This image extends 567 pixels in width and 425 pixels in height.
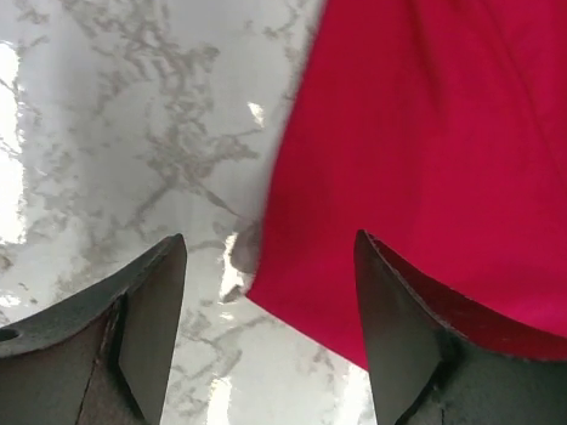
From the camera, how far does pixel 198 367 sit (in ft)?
0.58

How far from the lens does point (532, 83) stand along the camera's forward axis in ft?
0.56

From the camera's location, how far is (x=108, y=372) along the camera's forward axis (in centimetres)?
8.1

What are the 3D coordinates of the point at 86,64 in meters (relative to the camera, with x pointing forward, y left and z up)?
(0.127, 0.054, 0.041)

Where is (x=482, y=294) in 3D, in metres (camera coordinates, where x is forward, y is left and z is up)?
(0.201, -0.083, -0.034)

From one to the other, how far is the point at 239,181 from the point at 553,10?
12.5 centimetres

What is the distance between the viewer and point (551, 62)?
0.562 ft

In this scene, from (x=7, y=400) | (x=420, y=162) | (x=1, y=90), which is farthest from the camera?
(x=420, y=162)

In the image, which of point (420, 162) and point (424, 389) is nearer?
point (424, 389)

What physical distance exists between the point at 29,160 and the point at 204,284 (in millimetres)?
68

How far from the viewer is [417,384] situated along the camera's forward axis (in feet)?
0.29

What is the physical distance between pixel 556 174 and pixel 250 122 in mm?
127

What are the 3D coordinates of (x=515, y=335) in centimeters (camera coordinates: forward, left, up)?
(7.5, -3.6, -1.9)

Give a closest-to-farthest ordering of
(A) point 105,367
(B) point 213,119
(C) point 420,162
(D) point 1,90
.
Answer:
1. (A) point 105,367
2. (D) point 1,90
3. (B) point 213,119
4. (C) point 420,162

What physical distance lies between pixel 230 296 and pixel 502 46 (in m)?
0.13

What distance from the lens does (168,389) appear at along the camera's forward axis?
0.581ft

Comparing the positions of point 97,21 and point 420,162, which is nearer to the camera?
point 97,21

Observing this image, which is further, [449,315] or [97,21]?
[97,21]

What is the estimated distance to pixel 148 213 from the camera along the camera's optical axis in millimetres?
149

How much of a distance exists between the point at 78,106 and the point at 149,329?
2.65 inches

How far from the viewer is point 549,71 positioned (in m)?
0.17

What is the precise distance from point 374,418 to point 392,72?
5.97 inches

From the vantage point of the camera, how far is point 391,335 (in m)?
0.10
